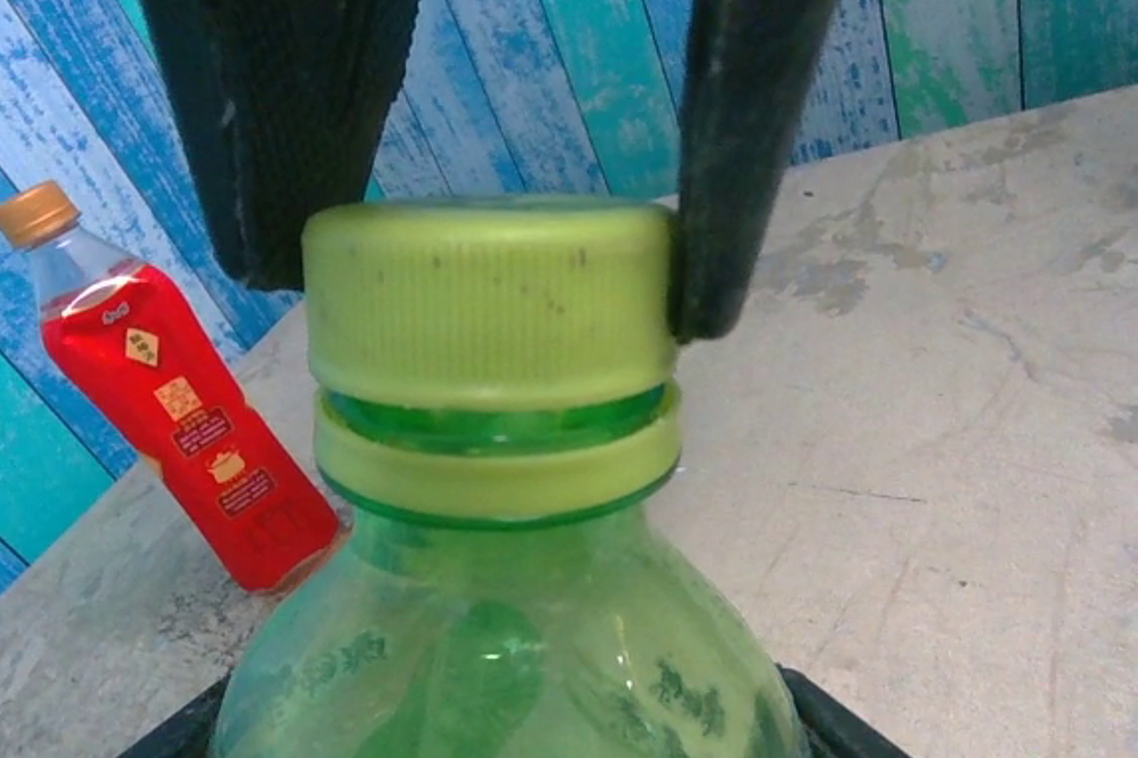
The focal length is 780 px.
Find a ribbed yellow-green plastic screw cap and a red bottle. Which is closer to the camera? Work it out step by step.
Ribbed yellow-green plastic screw cap: pixel (512, 303), depth ~ 5.9 cm
Red bottle: pixel (124, 333), depth ~ 34.0 cm
Depths: 5.9 < 34.0
Closer to the camera: ribbed yellow-green plastic screw cap
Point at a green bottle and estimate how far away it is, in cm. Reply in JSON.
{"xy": [508, 717], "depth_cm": 6.4}
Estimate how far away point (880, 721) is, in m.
0.234
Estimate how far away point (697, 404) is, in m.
0.397
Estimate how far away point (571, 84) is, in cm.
67.0
